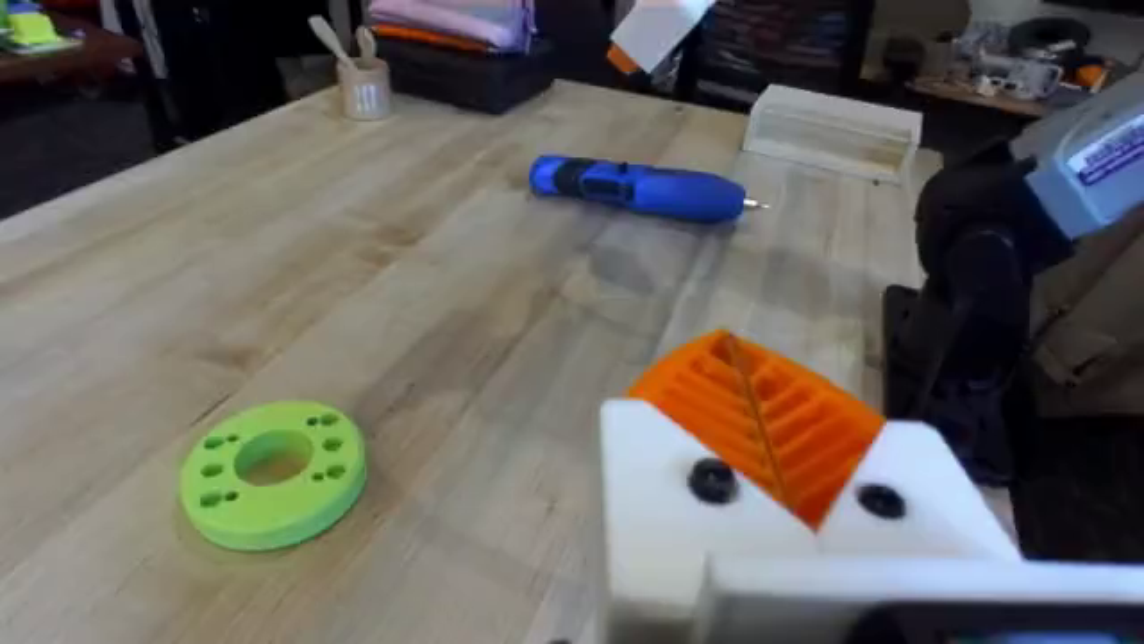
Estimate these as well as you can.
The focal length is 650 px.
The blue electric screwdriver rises 4.2 cm from the work surface.
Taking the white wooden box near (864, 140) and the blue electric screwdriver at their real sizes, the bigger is the blue electric screwdriver.
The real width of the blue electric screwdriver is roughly 4.1 cm.
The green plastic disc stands 2.1 cm high.
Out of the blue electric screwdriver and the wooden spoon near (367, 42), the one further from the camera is the wooden spoon.
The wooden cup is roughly 5.4 cm across.
